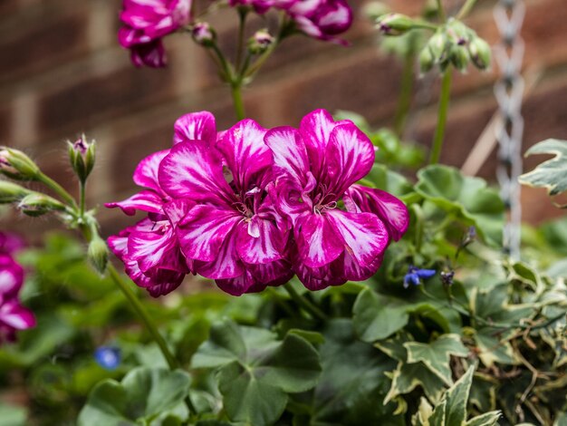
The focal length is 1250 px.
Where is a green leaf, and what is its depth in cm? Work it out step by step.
Position in the image: (464, 199)
Opposite edges: (421, 169), (503, 226)
Span in pixels = √((503 − 421)² + (226 − 169)²) = 100 px
Actual span ≈ 3.7 cm
Depth = focal length × actual span ÷ span in pixels = 1250 × 3.7 ÷ 100 = 46.2 cm
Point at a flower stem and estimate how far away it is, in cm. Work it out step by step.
Position in the image: (143, 316)
Opposite edges: (109, 264), (177, 367)
Span in pixels = √((177 − 109)² + (367 − 264)²) = 123 px
Actual span ≈ 4.3 cm
Depth = focal length × actual span ÷ span in pixels = 1250 × 4.3 ÷ 123 = 43.7 cm
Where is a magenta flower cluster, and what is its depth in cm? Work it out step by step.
Position in the image: (259, 208)
Opposite edges: (107, 205), (398, 199)
Span in pixels = √((398 − 107)² + (205 − 199)²) = 291 px
Actual span ≈ 8.4 cm
Depth = focal length × actual span ÷ span in pixels = 1250 × 8.4 ÷ 291 = 36.1 cm
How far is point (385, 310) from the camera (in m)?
0.42
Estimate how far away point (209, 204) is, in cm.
36.5
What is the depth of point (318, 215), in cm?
36.0
